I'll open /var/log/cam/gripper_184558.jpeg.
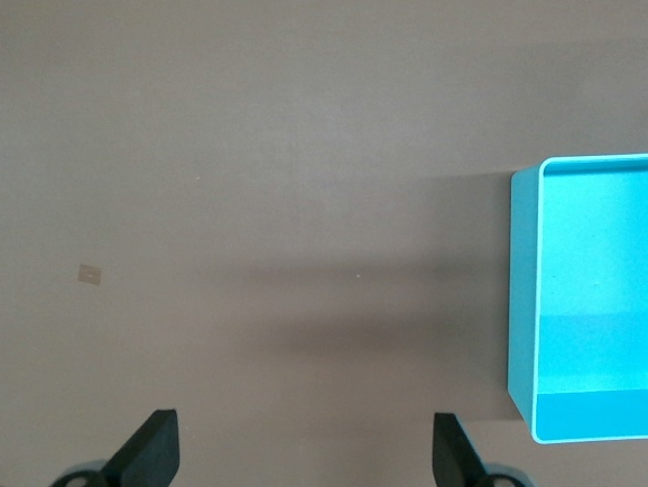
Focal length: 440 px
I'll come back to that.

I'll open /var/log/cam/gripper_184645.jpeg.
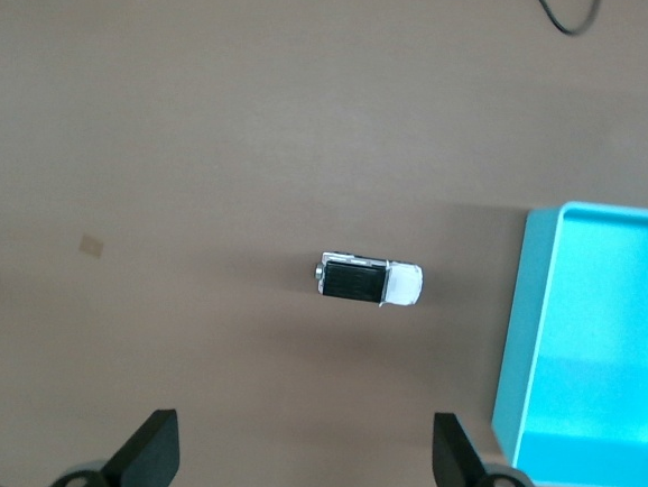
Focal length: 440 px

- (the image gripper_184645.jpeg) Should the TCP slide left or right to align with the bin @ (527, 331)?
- The bin @ (527, 331)? right.
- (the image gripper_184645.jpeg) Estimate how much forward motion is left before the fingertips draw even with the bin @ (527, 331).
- That'd be 32.8 centimeters.
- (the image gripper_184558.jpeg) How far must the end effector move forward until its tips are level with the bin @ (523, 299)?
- 34.8 centimeters ahead.
